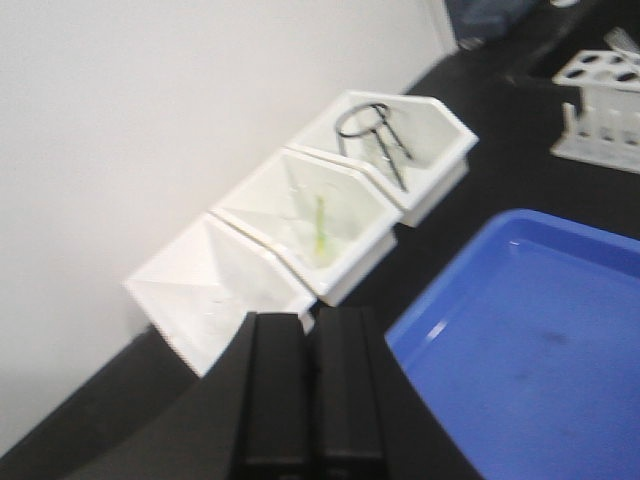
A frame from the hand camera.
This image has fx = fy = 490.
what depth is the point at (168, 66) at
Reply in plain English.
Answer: Looking through the camera, the point at (168, 66) is about 69.5 centimeters away.
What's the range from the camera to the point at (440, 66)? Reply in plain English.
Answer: The depth of the point at (440, 66) is 96.9 centimeters.
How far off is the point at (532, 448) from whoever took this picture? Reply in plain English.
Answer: The distance between the lens and the point at (532, 448) is 41.6 centimeters.
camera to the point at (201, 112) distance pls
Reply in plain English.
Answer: From the viewpoint of this photo, the point at (201, 112) is 74.1 centimeters away.
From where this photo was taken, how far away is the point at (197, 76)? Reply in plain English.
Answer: From where the picture was taken, the point at (197, 76) is about 72.3 centimeters away.
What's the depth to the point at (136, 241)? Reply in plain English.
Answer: The depth of the point at (136, 241) is 73.8 centimeters.
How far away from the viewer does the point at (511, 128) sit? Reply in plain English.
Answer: The camera depth at the point at (511, 128) is 74.1 centimeters.
